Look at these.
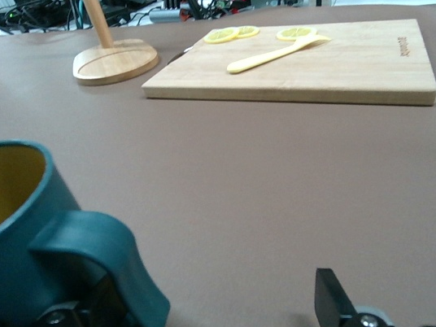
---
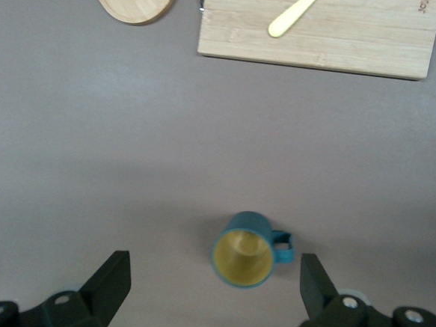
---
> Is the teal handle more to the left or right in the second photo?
Right.
